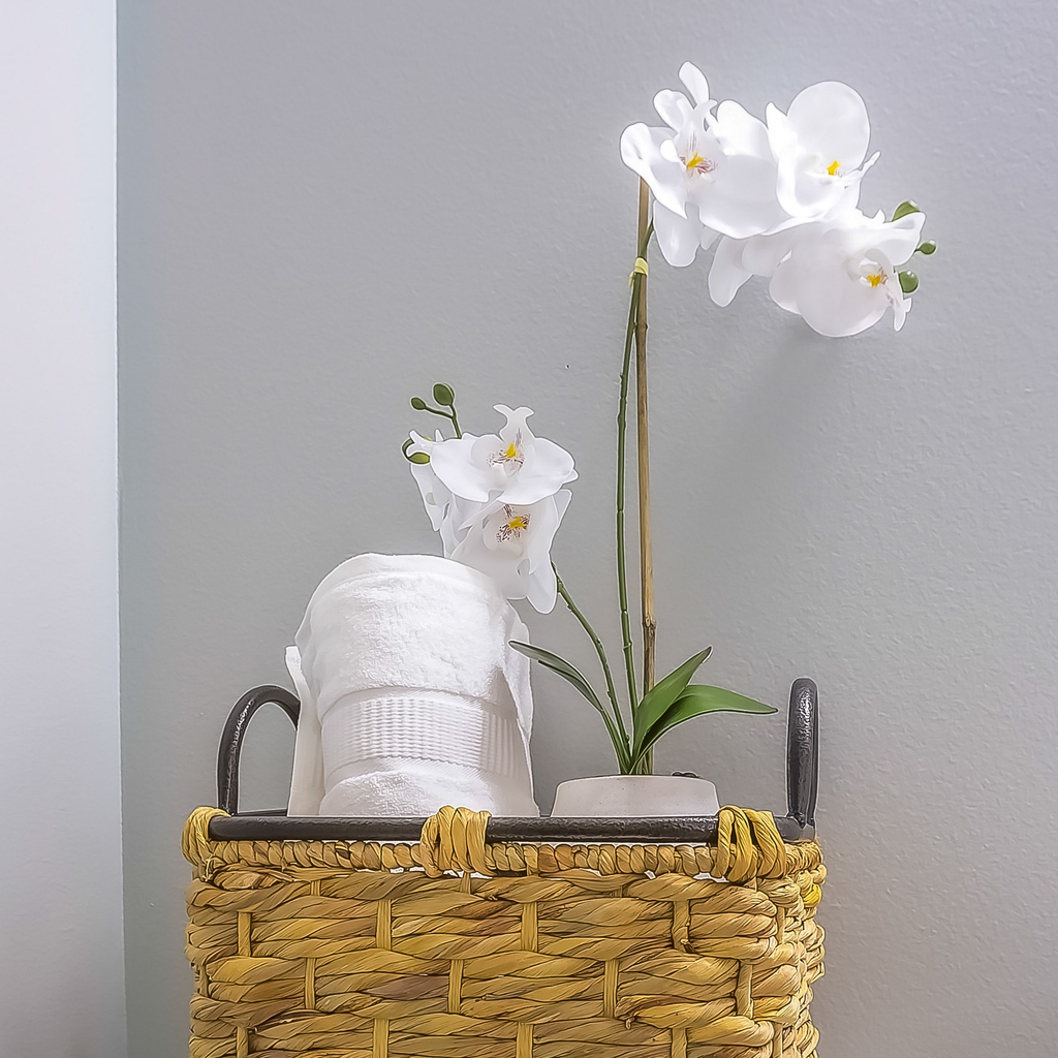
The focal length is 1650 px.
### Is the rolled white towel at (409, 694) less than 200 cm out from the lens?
yes

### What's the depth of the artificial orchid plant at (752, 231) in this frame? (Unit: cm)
108.3 cm

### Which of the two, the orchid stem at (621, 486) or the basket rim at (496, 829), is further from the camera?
the orchid stem

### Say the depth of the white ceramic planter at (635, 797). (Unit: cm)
101.4 cm

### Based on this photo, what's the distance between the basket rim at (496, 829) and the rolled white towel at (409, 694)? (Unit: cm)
11.5 cm

